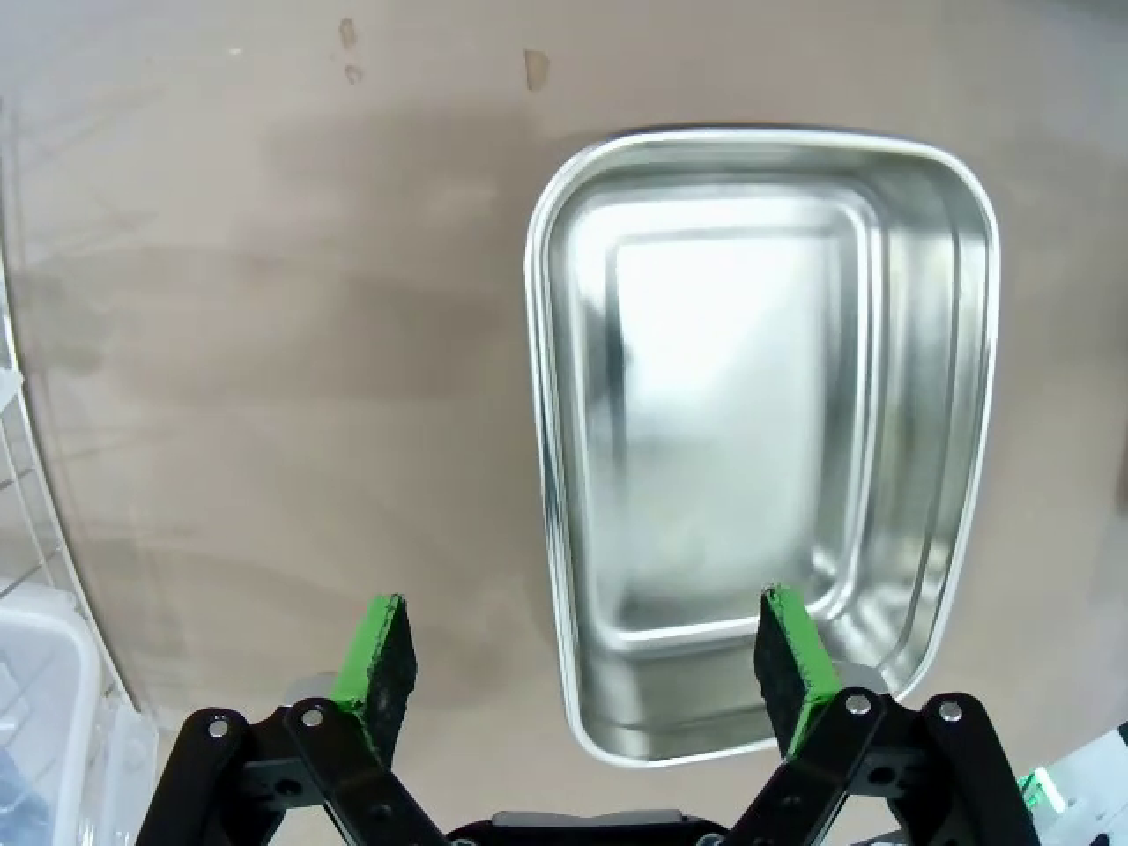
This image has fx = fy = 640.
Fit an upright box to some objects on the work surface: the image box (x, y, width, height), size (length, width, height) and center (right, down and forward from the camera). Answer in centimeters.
1. stainless steel tray: [525, 129, 474, 638]; [18.6, 12.8, 5.3]; [5.8, 1.1, 18.5] cm

